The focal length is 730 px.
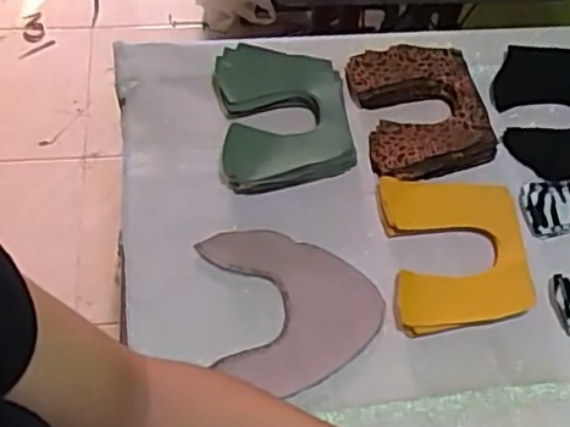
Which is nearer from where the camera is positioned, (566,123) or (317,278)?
(317,278)

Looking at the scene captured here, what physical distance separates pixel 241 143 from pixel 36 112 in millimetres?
1188

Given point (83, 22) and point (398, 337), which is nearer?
point (398, 337)

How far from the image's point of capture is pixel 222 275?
0.684 meters

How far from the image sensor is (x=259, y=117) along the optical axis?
0.773 metres

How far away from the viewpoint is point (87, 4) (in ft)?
6.403

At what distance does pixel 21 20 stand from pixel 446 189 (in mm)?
1527

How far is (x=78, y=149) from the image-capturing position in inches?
66.17

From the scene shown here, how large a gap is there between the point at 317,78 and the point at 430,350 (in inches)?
12.13

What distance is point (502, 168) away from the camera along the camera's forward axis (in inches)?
30.14

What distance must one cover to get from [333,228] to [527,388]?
0.226m

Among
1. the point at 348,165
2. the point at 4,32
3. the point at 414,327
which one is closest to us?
the point at 414,327

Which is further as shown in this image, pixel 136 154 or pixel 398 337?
pixel 136 154

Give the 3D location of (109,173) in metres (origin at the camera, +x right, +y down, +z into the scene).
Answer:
(-0.393, -0.089, 1.632)

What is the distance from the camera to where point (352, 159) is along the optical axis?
2.431 ft

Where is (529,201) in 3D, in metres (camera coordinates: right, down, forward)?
(0.245, -0.012, 0.727)

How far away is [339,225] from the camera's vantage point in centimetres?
70.7

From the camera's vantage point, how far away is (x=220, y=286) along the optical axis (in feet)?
2.233

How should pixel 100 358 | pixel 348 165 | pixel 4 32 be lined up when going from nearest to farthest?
pixel 100 358, pixel 348 165, pixel 4 32

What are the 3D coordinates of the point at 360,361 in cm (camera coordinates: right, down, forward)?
(6.7, 13.1, 64.3)

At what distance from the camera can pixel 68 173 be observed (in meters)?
1.656

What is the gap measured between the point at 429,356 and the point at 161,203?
0.295 metres

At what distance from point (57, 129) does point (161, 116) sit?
1.026 m
